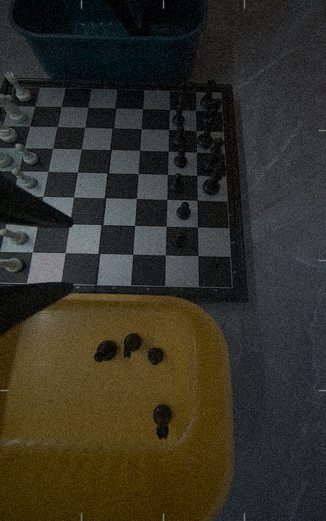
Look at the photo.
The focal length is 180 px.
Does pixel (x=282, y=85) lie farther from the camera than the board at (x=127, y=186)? Yes.
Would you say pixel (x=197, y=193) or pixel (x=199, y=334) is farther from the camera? In this photo, of pixel (x=197, y=193) and pixel (x=199, y=334), the more distant one is pixel (x=197, y=193).
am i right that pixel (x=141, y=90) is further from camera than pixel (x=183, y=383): Yes.
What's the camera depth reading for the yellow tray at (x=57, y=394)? The yellow tray at (x=57, y=394) sits 7.6 inches from the camera.
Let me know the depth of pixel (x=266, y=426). The scene depth at pixel (x=266, y=426) is 7.6 inches.
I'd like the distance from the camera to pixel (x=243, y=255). The estimated depth of pixel (x=243, y=255) from the camera is 8.5 inches.
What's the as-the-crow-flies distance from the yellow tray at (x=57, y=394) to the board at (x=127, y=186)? The distance of the yellow tray at (x=57, y=394) from the board at (x=127, y=186) is about 9.7 inches.
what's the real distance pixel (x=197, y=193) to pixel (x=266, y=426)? A string stretched from pixel (x=197, y=193) to pixel (x=266, y=426) would measure 10.6 inches.
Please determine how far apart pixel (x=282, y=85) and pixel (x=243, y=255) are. The distance from pixel (x=282, y=85) to pixel (x=243, y=255) is 12.3 inches.
